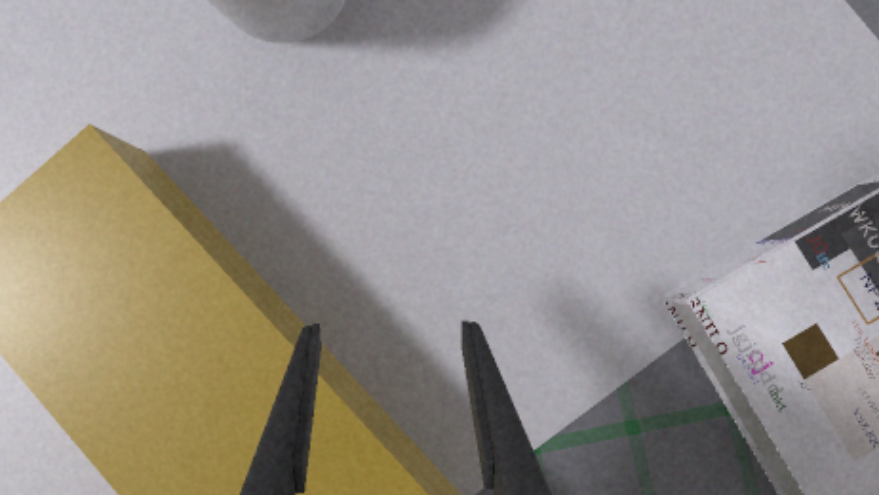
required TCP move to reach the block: left 0.053 m, then down 0.045 m, then forward 0.036 m
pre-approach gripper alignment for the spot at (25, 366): left 0.100 m, then down 0.042 m
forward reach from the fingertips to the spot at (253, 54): 0.137 m
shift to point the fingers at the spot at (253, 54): left 0.049 m, then up 0.018 m
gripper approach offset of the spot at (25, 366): 0.038 m
